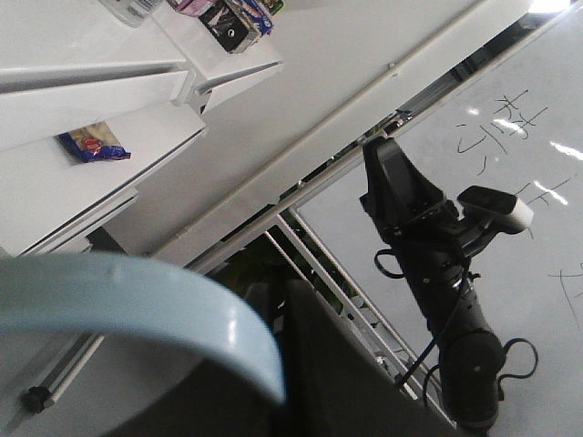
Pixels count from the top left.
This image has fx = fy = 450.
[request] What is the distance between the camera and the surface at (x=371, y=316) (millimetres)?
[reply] 1188 mm
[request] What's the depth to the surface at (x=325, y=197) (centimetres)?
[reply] 114.3 cm
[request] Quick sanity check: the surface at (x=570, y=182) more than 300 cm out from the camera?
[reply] No
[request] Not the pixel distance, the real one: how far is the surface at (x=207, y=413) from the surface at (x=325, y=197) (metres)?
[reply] 1.089 m
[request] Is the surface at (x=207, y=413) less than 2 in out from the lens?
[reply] No
